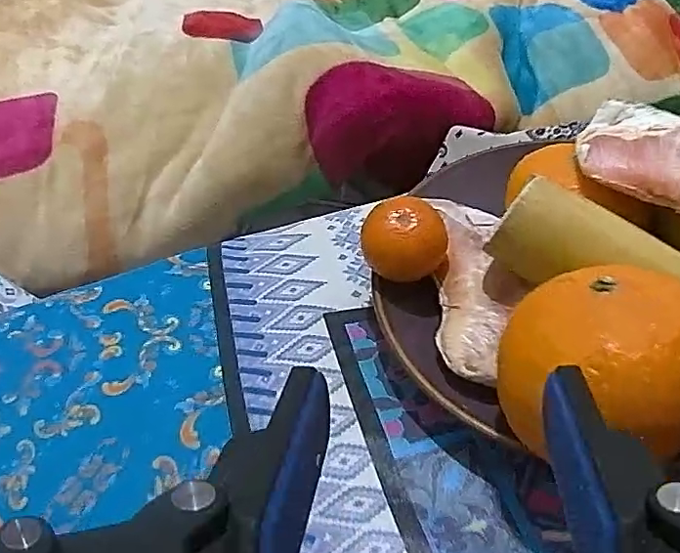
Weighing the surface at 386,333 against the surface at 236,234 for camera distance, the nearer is the surface at 386,333.
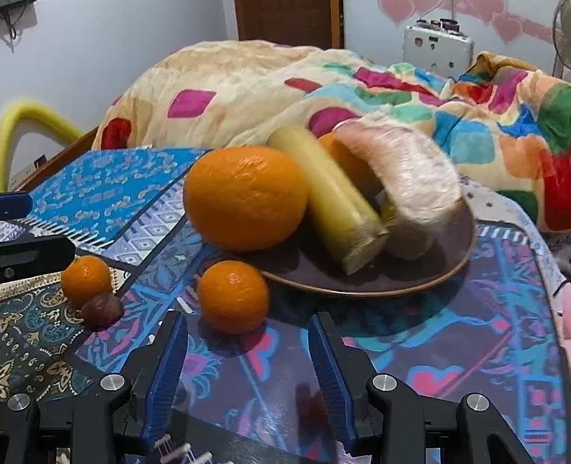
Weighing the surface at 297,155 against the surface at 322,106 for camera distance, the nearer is the surface at 297,155.
